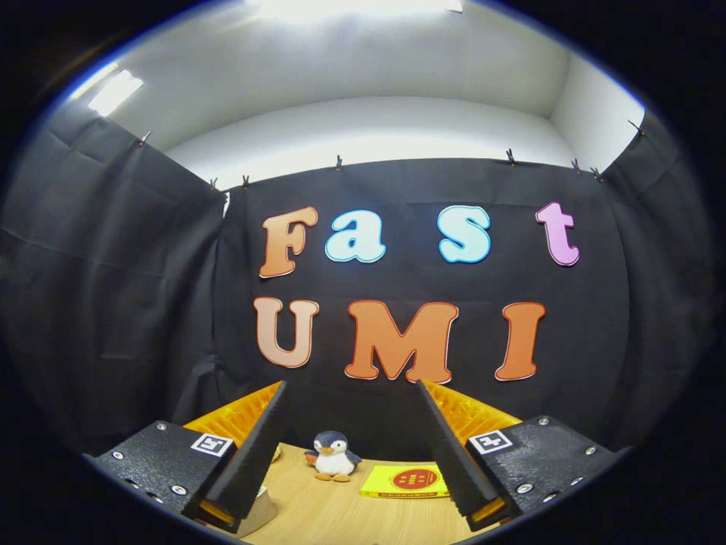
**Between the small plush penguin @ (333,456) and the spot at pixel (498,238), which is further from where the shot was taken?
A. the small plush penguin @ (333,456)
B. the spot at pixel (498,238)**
B

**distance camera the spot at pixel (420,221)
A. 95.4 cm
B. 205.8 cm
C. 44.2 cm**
A

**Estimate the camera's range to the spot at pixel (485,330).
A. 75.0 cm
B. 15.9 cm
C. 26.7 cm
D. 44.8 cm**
A

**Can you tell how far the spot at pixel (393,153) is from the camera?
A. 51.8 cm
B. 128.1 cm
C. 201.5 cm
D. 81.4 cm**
B

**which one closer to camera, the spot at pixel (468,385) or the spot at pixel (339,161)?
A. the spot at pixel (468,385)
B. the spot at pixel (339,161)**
A

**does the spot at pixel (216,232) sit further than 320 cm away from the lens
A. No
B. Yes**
A

